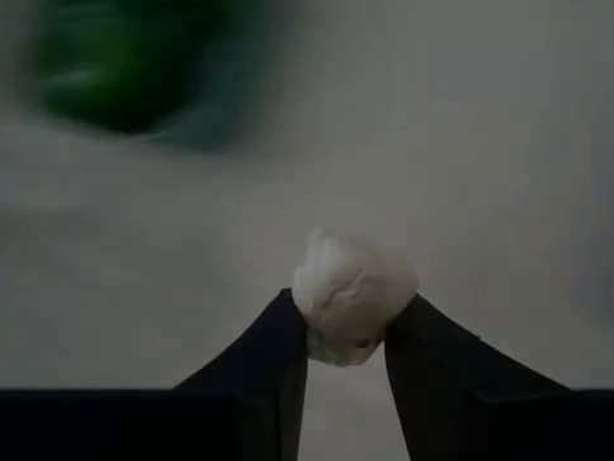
(1) How much distance separates the camera from point [205, 204]? Answer in metres.
Solution: 0.317 meters
(2) What's the as-the-crow-flies distance from the pale garlic bulb at [351, 292] to point [340, 410]? Answer in metres.
Solution: 0.203 meters
(3) distance camera the pale garlic bulb at [351, 292]
Answer in metres.
Solution: 0.089 meters
(4) What's the camera depth reading for point [545, 369]? Answer in metres.
Solution: 0.226 meters
(5) Is point [340, 410] less than 0.4 meters away from where the picture was taken?
Solution: Yes
(6) depth of point [242, 33] relative to point [587, 49], how much more
Answer in metres.
Solution: 0.076 meters
